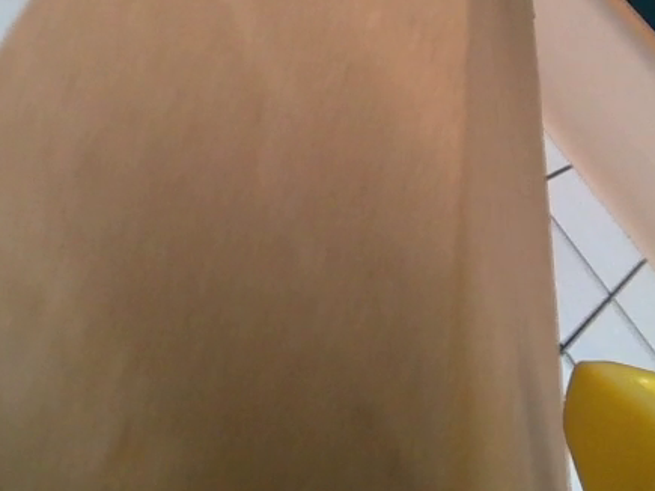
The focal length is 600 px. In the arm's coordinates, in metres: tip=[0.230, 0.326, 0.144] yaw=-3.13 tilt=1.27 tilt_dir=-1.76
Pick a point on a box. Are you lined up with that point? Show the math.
Box: pixel (247, 232)
Where the gripper would land if lowered straight down: below the image
Error right in the image: about -0.029 m
Error up in the image: about -0.004 m
Image right, in the arm's axes = (cos(yaw), sin(yaw)) = (cos(-3.13), sin(-3.13)) = (-1.000, -0.012)
Image up, in the arm's axes = (-sin(yaw), cos(yaw)) = (0.012, -1.000)
Move = error right * image right + error up * image up = -0.029 * (-1.000, -0.012) + (-0.004) * (0.012, -1.000) = (0.029, 0.004) m
Goal = tip + move = (0.230, 0.326) + (0.029, 0.004) = (0.259, 0.330) m
Distance to move = sqrt(0.029^2 + 0.004^2) = 0.029 m
Lined up (within 0.02 m)? 0.029 >= 0.02, so no
